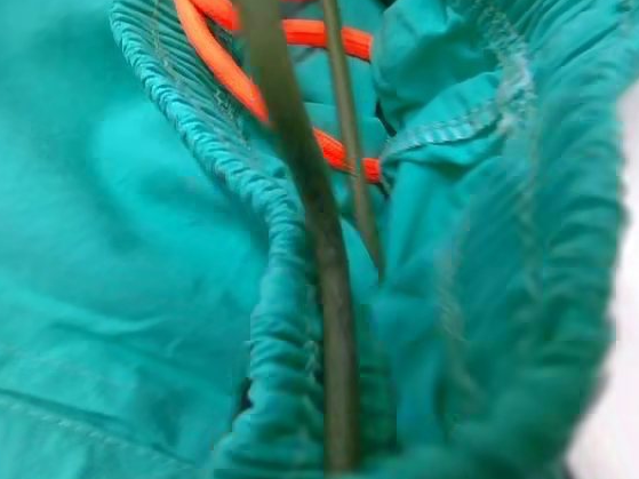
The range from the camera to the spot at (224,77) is 4.9 inches.
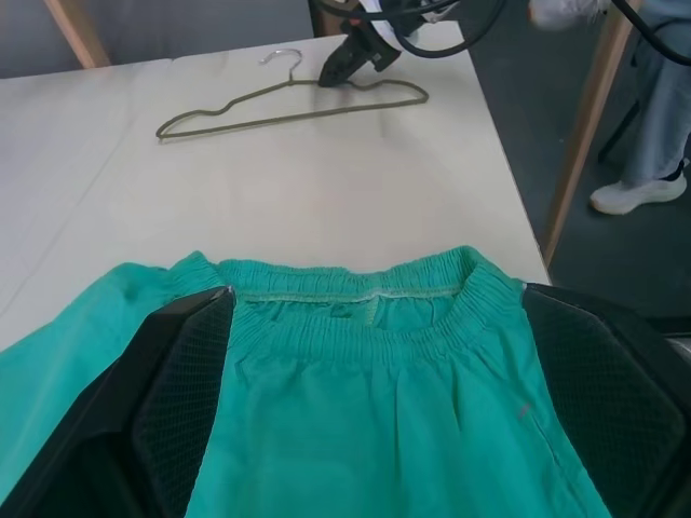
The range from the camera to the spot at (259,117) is 17.0 inches.
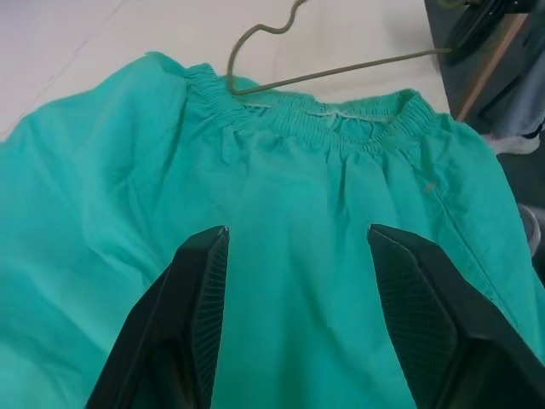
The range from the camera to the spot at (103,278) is 6.7 inches.
